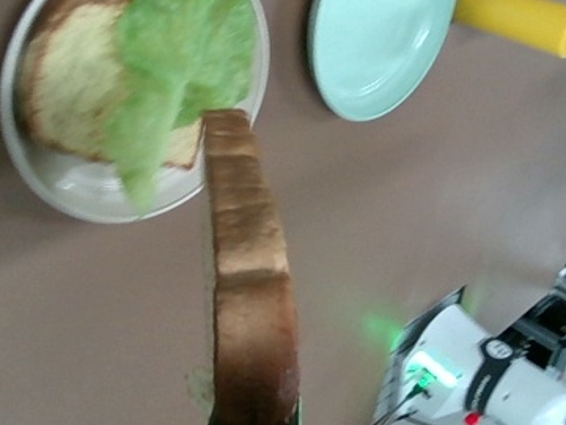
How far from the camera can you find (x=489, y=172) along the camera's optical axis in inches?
38.51

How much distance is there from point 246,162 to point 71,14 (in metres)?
0.240

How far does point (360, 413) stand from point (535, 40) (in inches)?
27.18

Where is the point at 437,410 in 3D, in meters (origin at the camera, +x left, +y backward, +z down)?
(-0.270, -1.066, 0.344)

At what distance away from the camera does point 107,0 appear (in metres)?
0.376

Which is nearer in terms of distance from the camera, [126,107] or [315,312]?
[126,107]

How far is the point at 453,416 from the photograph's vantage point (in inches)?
44.71

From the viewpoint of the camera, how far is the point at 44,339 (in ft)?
1.573

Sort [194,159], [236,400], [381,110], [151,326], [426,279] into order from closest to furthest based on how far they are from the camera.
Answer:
1. [236,400]
2. [194,159]
3. [151,326]
4. [381,110]
5. [426,279]

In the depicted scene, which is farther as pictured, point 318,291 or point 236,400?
point 318,291

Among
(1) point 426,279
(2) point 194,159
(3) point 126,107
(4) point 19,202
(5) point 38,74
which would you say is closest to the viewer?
(5) point 38,74

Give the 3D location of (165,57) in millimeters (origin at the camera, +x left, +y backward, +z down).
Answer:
(74, -382, -97)

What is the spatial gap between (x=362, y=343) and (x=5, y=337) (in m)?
0.577

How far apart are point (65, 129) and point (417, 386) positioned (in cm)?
84.5

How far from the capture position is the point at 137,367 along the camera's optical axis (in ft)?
1.878

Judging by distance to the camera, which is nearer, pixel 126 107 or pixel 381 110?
pixel 126 107

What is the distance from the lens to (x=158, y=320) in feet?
1.854

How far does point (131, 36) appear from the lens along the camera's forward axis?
1.234ft

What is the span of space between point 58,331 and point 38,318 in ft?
0.082

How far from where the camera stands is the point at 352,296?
0.825 meters

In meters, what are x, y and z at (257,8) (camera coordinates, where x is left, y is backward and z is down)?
(0.019, -0.454, -0.153)

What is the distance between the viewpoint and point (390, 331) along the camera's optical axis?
38.48 inches

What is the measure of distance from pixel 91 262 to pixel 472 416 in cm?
79.3
